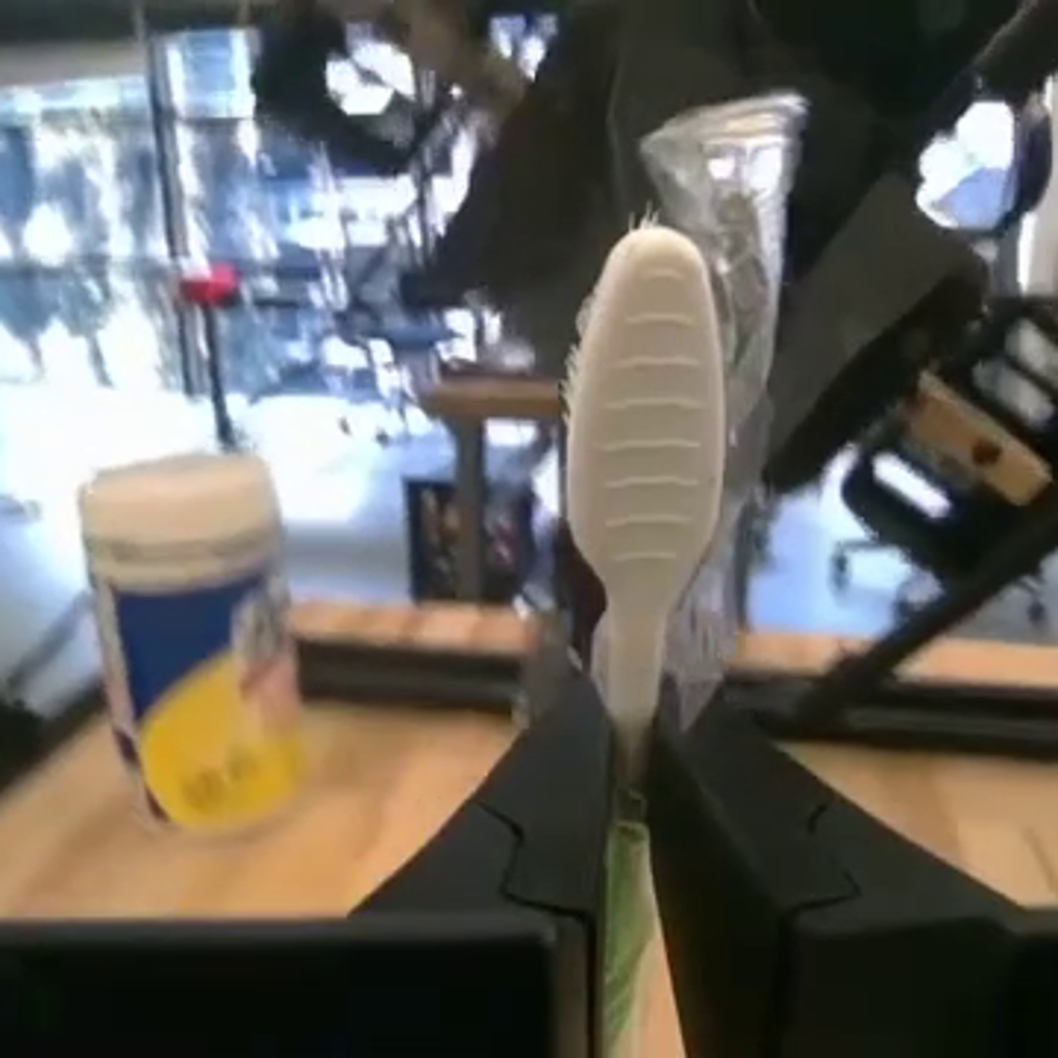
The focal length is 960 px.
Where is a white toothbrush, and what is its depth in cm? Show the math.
Position in the image: (648, 357)
Endpoints: (635, 786), (652, 228)
Size in the image = sqrt((652 - 635)^2 + (786 - 228)^2) = 558 px
True size: about 5.3 cm
Distance = focal length * true size / size in the image = 960 * 5.3 / 558 = 9.1 cm
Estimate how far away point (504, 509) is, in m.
2.33
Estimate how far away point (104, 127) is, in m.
4.55
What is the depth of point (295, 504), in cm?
387.7
